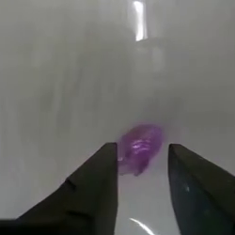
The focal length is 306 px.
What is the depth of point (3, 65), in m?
0.113
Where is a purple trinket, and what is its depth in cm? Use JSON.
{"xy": [139, 147], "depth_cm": 12.2}
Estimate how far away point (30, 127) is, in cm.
11.7
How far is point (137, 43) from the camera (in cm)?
11.6
